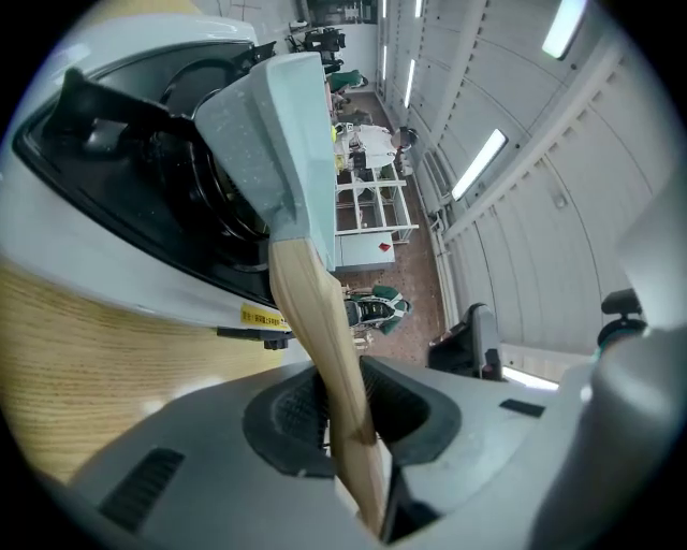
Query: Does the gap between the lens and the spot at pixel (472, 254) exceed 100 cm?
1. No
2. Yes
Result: 2
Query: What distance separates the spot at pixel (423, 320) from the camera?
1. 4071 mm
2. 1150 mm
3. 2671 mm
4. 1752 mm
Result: 3
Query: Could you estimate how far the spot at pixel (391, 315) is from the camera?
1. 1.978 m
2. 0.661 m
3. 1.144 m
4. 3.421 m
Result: 1
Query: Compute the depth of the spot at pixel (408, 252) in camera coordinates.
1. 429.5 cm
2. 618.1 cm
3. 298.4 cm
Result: 3
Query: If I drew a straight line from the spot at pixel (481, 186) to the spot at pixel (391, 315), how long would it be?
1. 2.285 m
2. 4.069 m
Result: 1
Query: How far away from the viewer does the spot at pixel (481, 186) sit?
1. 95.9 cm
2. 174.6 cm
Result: 2
